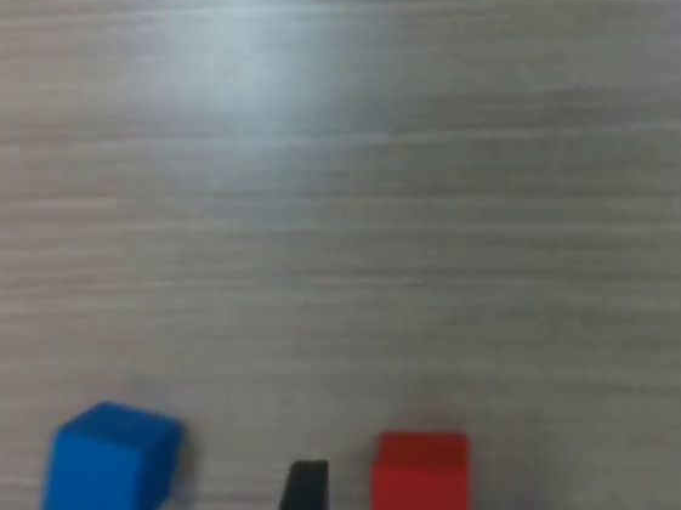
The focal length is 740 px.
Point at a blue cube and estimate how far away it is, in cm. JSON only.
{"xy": [114, 455], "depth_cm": 19.9}
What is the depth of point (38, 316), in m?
0.227
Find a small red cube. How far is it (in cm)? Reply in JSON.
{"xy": [419, 468], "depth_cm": 19.2}
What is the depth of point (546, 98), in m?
0.207
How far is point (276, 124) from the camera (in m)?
0.215
